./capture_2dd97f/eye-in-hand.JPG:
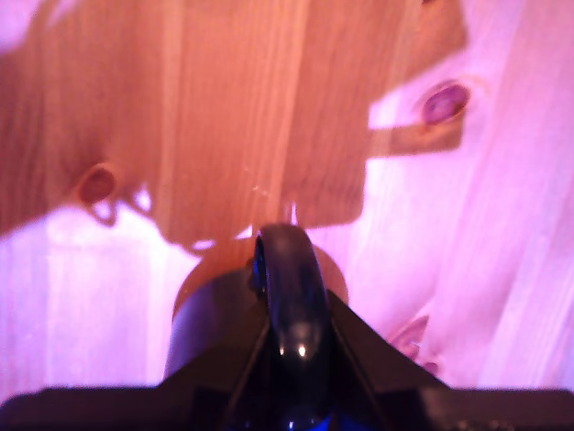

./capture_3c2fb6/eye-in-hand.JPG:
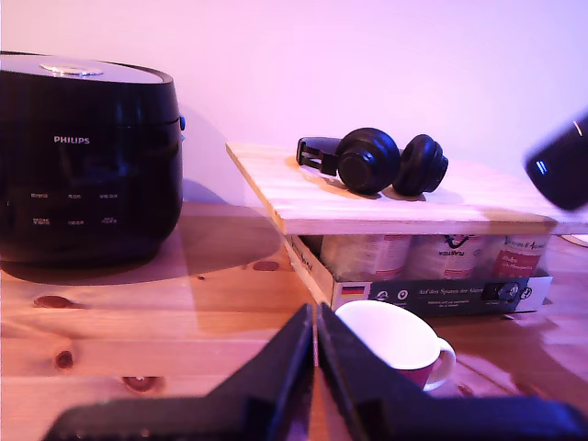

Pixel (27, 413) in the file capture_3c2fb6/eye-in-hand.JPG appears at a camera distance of 30.6 cm.
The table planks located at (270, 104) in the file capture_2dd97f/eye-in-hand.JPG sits 17.6 cm from the camera.
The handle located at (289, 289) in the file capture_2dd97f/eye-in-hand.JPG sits 10.0 cm from the camera.
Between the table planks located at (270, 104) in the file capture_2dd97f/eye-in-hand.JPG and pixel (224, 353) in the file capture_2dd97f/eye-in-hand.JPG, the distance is 11.6 cm.
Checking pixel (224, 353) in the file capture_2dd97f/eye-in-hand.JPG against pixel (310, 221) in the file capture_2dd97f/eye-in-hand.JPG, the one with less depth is pixel (224, 353) in the file capture_2dd97f/eye-in-hand.JPG.
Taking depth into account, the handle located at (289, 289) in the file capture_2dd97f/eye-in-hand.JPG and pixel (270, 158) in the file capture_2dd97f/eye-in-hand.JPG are 9.5 cm apart.
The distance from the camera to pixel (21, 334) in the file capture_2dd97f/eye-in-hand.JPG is 18.7 cm.
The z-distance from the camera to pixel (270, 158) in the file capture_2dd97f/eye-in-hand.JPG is 18.5 cm.
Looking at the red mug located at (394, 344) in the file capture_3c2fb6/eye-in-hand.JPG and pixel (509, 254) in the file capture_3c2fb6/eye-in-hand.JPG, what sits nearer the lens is the red mug located at (394, 344) in the file capture_3c2fb6/eye-in-hand.JPG.
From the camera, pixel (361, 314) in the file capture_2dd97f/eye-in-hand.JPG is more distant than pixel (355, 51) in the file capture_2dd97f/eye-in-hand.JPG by 4.8 cm.
